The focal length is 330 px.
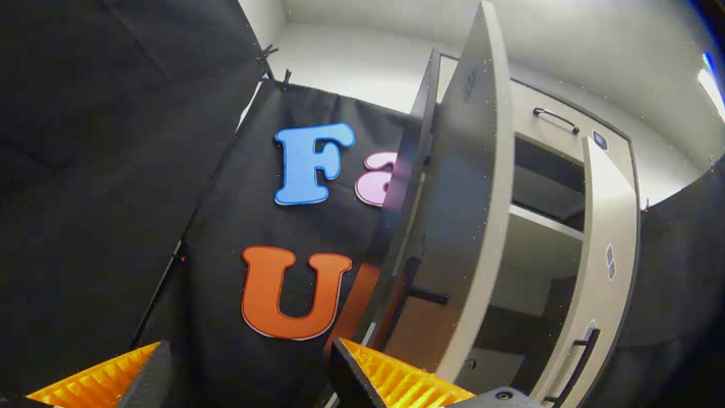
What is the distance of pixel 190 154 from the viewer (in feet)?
2.48

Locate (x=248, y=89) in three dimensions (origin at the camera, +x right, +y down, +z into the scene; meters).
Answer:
(-0.369, -0.455, 1.005)

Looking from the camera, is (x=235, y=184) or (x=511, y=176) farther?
(x=235, y=184)

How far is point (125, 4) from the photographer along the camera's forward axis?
1.342ft

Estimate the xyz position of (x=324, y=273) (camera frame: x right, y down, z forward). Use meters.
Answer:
(-0.074, 0.165, 0.669)

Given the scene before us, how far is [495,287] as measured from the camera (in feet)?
2.18

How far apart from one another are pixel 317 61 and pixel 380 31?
0.67m

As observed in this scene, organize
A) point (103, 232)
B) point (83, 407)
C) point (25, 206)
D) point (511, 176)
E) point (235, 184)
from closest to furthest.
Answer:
point (83, 407) → point (511, 176) → point (25, 206) → point (103, 232) → point (235, 184)

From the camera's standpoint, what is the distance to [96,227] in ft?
1.65

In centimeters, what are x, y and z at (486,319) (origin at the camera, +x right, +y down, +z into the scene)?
(29.2, 27.6, 64.0)

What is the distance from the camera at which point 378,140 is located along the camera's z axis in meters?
0.89

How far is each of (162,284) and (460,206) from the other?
761 millimetres

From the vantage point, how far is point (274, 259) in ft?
2.25

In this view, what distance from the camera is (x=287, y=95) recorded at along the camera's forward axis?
103.0 centimetres

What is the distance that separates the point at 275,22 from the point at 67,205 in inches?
92.43

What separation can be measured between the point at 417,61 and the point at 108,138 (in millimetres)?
2185

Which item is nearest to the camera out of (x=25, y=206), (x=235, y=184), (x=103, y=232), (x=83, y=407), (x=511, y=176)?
(x=83, y=407)

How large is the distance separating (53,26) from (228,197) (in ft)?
2.11

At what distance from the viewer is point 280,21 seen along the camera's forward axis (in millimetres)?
2191

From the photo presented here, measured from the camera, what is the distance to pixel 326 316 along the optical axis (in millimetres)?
629

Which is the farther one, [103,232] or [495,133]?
[103,232]

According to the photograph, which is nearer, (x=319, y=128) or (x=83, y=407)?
(x=83, y=407)

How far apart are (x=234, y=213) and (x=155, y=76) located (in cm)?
44.1
